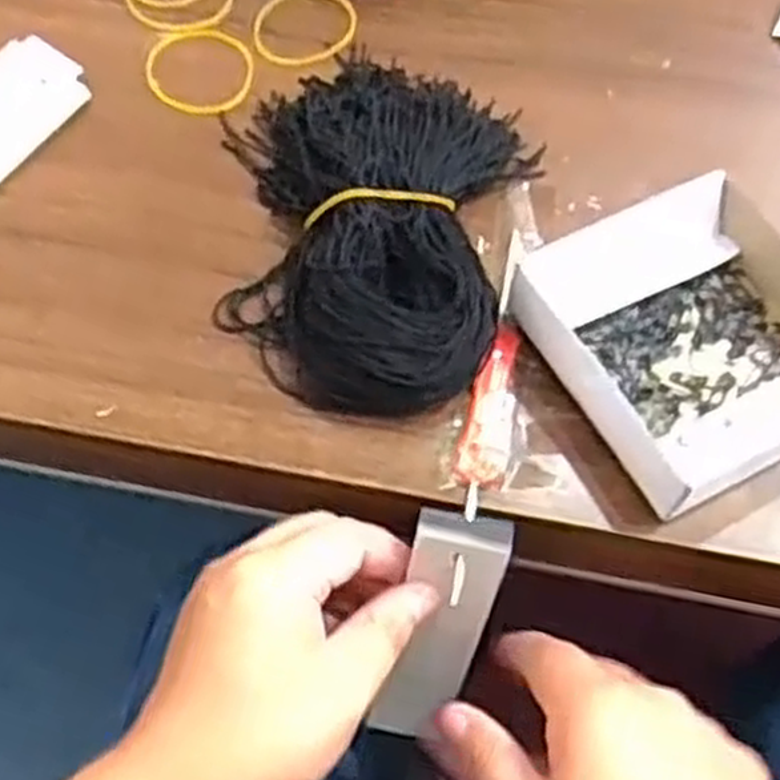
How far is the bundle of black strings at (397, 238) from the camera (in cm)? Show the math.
Opposite edges: (362, 54), (362, 417)
Actual span ≈ 14.2 cm
Span in pixels = 417 - 54 = 363 px
Focal length ≈ 1050 px
Depth = focal length · actual span / span in pixels = 1050 · 14.2 / 363 = 41.1 cm
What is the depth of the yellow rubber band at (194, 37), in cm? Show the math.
Opposite edges: (144, 70), (255, 70)
Actual span ≈ 4.9 cm
Span in pixels = 255 - 144 = 111 px
Depth = focal length · actual span / span in pixels = 1050 · 4.9 / 111 = 46.4 cm
